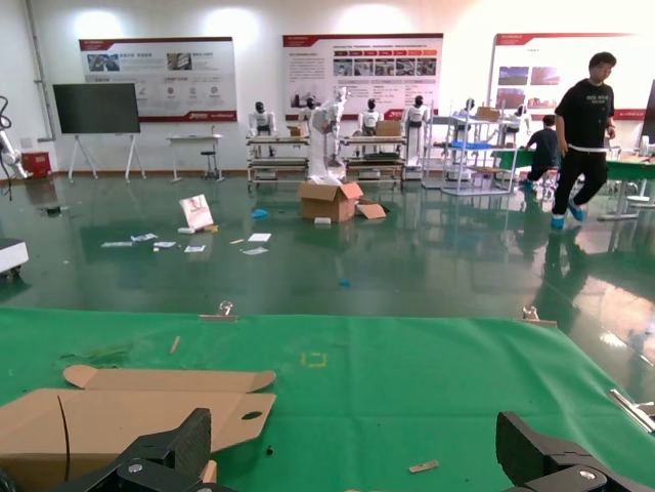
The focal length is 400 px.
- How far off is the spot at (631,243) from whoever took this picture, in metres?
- 4.13 metres or so.
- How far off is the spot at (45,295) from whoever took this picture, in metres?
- 2.72 metres or so.
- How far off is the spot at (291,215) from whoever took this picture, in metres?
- 5.01 metres or so.
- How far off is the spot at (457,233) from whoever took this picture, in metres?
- 4.43 metres or so.
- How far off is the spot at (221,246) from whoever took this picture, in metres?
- 3.82 metres or so.
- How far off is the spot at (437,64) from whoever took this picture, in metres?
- 7.00 metres or so.
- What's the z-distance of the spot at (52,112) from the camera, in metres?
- About 6.99 metres.
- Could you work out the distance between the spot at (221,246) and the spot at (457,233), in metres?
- It comes to 2.52 metres.
